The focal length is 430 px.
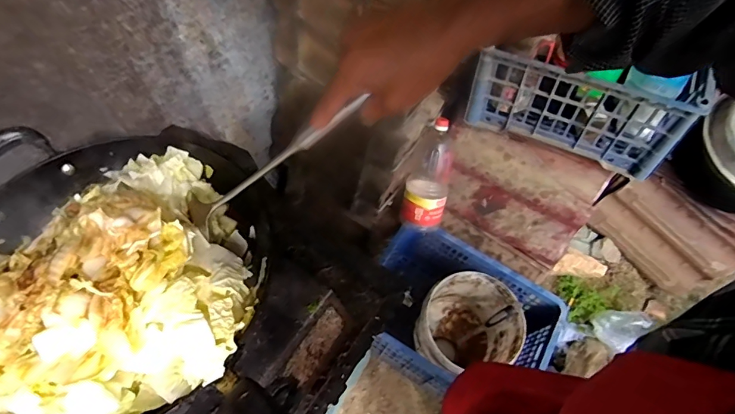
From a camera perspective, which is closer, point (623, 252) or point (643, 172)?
point (643, 172)

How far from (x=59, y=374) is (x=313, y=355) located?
0.943 ft

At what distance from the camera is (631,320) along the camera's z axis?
132.9 centimetres

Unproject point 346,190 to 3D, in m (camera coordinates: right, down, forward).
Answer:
(-0.065, -0.052, 1.364)

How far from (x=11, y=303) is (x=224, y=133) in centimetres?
79.1

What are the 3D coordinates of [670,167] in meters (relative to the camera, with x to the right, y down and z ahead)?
(0.917, -0.118, 1.299)

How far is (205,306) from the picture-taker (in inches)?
16.21

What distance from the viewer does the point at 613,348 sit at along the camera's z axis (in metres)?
1.36

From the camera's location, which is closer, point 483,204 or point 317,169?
point 483,204

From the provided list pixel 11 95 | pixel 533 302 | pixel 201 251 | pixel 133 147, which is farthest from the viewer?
pixel 533 302

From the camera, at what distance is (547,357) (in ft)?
3.71

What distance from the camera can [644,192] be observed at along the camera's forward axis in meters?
1.31

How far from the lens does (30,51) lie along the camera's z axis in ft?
2.17

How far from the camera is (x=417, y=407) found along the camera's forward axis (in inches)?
49.94

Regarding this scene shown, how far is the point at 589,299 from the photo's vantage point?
141.8 cm

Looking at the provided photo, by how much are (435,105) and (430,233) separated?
35.7cm

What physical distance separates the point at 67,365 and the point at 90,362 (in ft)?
0.06

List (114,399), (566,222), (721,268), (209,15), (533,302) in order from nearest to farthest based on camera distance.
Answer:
(114,399), (209,15), (566,222), (533,302), (721,268)

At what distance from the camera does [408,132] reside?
1.07 meters

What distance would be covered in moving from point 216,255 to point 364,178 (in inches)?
29.00

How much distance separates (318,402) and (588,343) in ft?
3.68

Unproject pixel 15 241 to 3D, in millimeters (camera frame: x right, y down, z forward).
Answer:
(-417, 41, 509)

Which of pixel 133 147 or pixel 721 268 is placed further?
pixel 721 268
